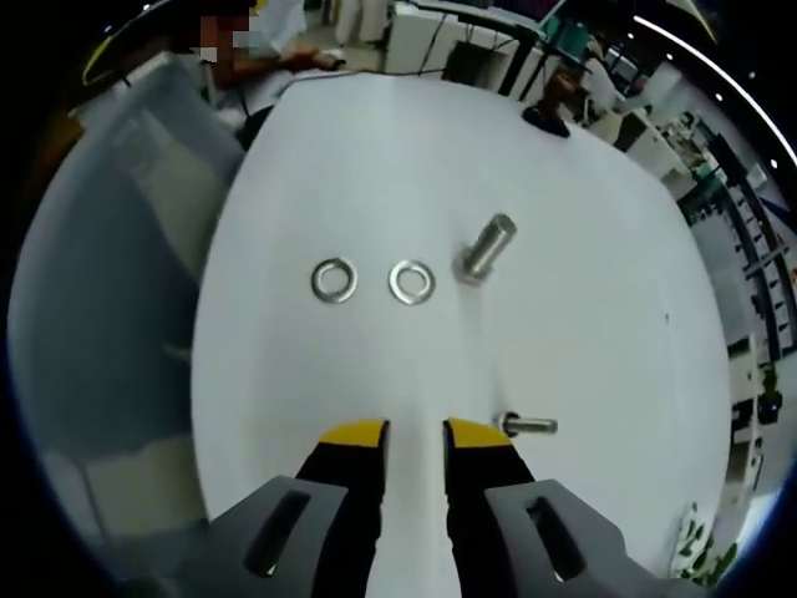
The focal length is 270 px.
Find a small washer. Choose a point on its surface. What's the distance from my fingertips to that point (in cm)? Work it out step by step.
Where the fingertips would meet: pixel (414, 426), depth ≈ 12.5 cm
Small washer: pixel (411, 264), depth ≈ 20.6 cm
Ahead = object depth - fingertip depth = 20.6 - 12.5 = 8.1 cm
Right of the fingertips ≈ 0.0 cm
Down from the fingertips ≈ -9.3 cm
Straight-line distance = √(ahead² + right² + down²) = √(8.1² + 0.0² + (-9.3)²) = 12.3 cm
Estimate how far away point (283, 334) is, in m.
0.17
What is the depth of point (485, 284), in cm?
21.2
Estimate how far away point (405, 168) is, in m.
0.25
